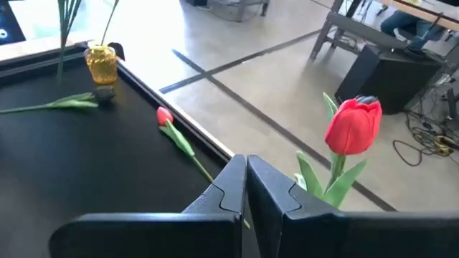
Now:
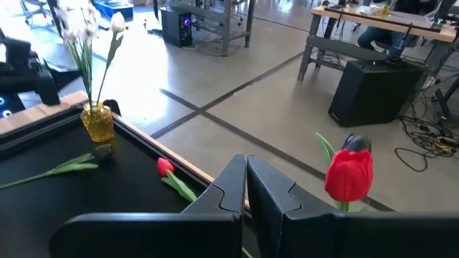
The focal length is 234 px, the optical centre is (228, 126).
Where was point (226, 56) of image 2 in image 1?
[240, 22]
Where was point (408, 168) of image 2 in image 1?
[402, 161]
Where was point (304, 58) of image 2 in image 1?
[320, 36]
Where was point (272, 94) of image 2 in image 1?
[282, 69]
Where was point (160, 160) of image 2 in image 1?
[160, 109]
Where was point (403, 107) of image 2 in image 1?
[411, 101]
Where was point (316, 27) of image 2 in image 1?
[340, 4]
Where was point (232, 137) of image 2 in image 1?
[234, 105]
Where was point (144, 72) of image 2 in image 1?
[153, 27]
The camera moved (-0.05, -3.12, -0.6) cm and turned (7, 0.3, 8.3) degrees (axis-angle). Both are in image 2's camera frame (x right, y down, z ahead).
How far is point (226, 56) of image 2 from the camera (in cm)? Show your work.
Match in image 1: (240, 22)
Lens distortion: small
Corrected for the turn = (240, 22) rotated by (-7, -0.3, -8.3) degrees = (226, 54)
Shift in y = 54 − 56 = -2 px, too small to triangulate
Estimated depth ≈ 334.4 cm
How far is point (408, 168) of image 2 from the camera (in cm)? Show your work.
Match in image 1: (402, 161)
Lens distortion: small
Corrected for the turn = (402, 161) rotated by (-7, -0.3, -8.3) degrees = (409, 164)
Shift in y = 164 − 168 = -4 px, too small to triangulate
Estimated depth ≈ 179.1 cm
